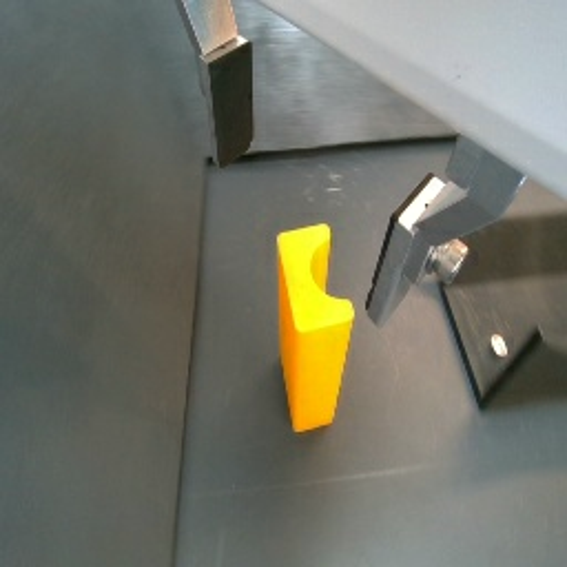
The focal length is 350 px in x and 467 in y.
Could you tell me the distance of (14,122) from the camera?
0.22 meters

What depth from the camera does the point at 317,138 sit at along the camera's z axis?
36.6cm

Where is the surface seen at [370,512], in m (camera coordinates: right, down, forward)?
(0.059, 0.107, 0.216)

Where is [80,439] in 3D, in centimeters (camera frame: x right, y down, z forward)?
(-10.5, 6.2, 18.5)

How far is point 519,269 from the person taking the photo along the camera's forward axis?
0.28 meters

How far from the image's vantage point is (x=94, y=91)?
27.9 cm

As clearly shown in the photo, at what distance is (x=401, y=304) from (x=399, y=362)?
0.04 metres

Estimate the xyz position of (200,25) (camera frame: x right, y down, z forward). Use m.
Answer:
(-0.026, -0.066, 0.117)

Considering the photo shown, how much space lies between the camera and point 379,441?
236mm

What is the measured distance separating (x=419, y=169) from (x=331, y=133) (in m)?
0.10

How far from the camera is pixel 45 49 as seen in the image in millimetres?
256

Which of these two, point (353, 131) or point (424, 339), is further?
point (353, 131)

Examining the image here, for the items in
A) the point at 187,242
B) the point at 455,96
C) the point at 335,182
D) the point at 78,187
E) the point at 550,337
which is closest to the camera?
the point at 455,96

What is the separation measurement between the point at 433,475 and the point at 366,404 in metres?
0.05

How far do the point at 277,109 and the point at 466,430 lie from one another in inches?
11.01

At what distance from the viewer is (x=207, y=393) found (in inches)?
10.07

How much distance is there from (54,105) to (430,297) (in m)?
0.31

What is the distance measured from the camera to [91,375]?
0.20 m

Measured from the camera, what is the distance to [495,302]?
0.906ft

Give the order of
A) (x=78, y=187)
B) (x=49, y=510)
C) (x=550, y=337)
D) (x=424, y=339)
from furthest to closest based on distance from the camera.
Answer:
(x=424, y=339)
(x=78, y=187)
(x=550, y=337)
(x=49, y=510)

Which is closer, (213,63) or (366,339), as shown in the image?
(213,63)

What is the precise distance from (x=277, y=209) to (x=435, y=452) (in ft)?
0.68

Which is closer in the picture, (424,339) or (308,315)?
(308,315)
